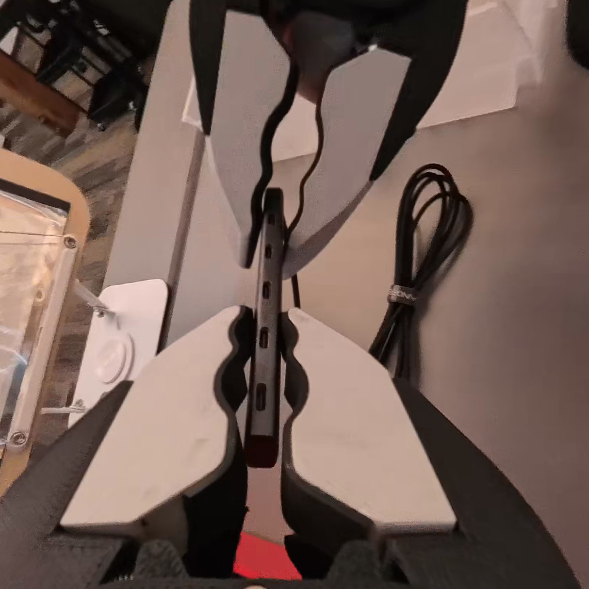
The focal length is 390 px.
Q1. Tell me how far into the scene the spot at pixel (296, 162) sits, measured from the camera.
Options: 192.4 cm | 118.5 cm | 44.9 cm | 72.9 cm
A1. 44.9 cm

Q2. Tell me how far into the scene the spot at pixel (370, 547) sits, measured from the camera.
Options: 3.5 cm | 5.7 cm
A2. 5.7 cm

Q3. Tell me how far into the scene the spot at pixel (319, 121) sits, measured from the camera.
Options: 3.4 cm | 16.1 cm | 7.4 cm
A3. 16.1 cm

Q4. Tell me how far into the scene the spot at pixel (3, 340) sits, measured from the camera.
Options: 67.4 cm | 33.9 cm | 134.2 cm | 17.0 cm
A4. 33.9 cm

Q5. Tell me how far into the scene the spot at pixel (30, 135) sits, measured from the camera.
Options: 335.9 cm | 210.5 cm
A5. 335.9 cm

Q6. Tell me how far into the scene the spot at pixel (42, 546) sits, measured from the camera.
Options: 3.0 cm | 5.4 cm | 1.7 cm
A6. 5.4 cm

